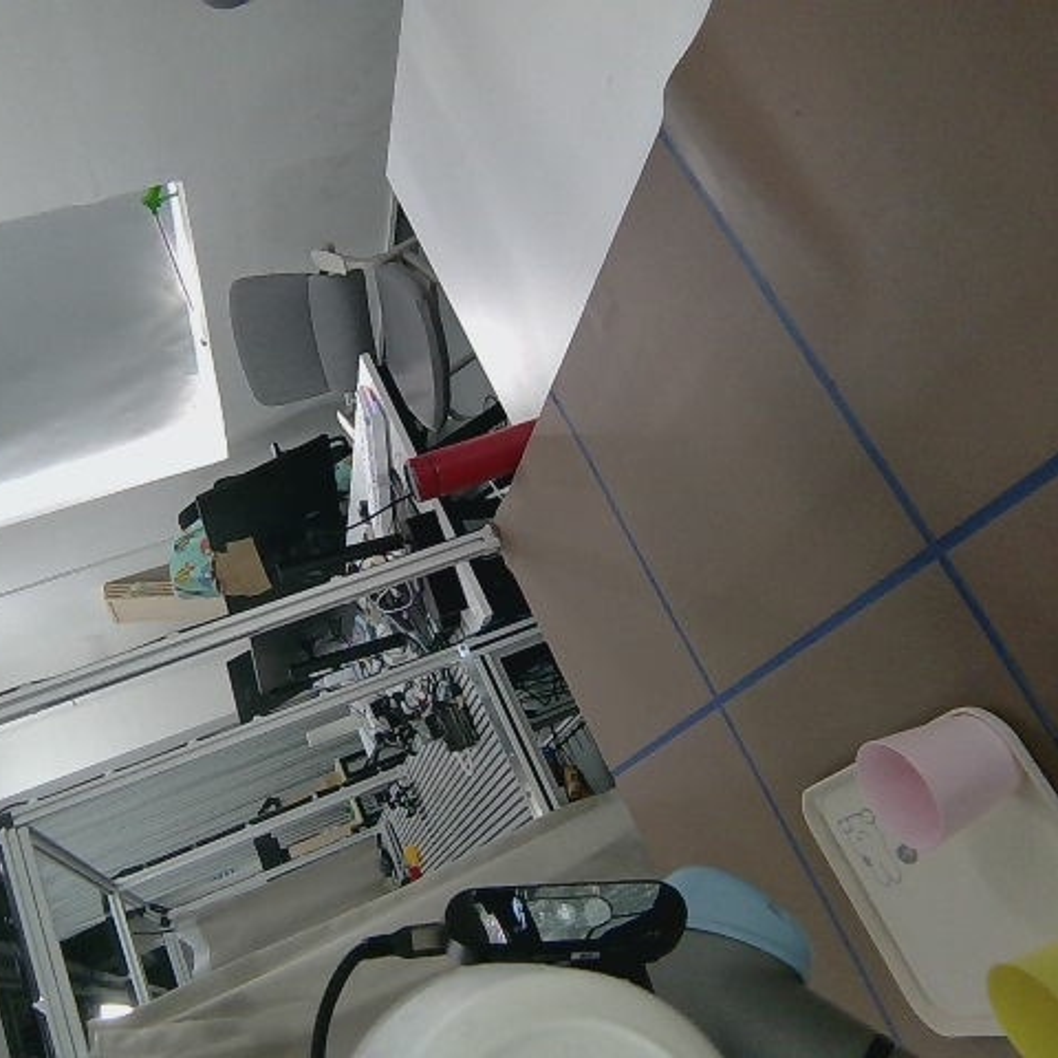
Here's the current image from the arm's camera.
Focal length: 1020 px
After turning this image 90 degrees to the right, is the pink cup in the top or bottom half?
bottom
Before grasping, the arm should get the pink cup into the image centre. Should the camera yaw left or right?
right
